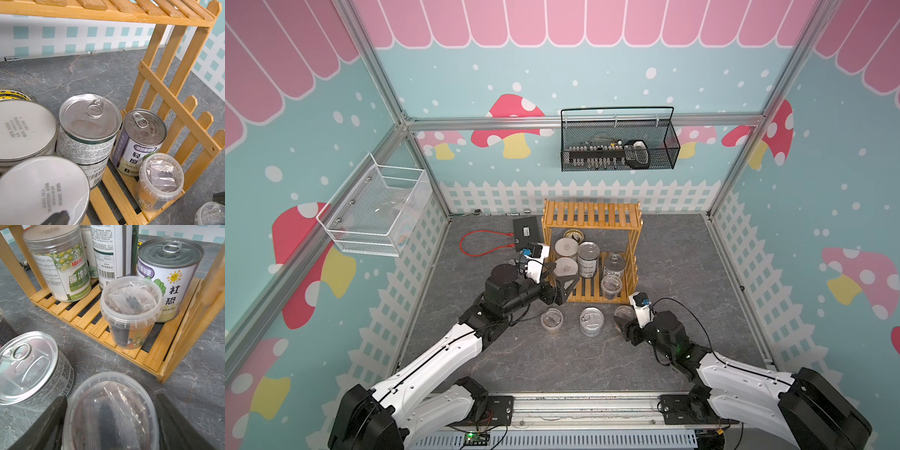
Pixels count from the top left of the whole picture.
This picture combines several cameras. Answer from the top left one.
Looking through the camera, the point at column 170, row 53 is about 33.5 centimetres away.
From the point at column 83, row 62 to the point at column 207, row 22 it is 40.6 centimetres.
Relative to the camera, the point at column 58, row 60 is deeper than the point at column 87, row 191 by 34.6 centimetres.
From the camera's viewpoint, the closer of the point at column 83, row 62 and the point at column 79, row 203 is the point at column 79, row 203.
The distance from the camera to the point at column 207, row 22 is 24.8 centimetres.
